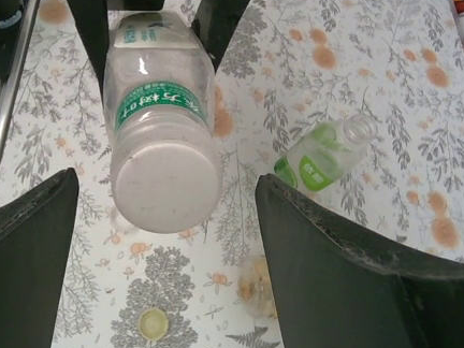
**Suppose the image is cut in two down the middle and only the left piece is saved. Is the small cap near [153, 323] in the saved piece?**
yes

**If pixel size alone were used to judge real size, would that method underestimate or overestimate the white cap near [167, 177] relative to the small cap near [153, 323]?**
overestimate

